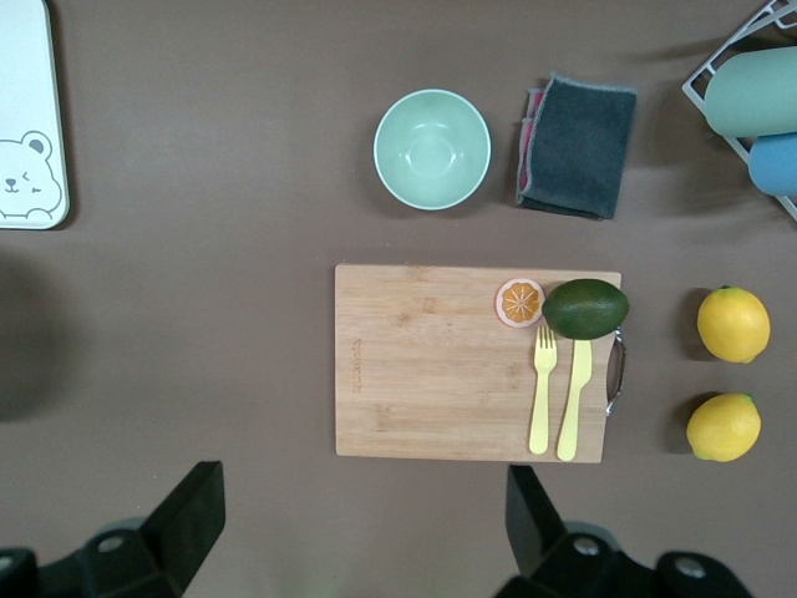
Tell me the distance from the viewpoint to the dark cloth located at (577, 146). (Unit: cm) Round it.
52

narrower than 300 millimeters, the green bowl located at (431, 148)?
yes

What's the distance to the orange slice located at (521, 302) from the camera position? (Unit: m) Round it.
0.55

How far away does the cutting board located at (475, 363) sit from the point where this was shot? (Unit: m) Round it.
0.57

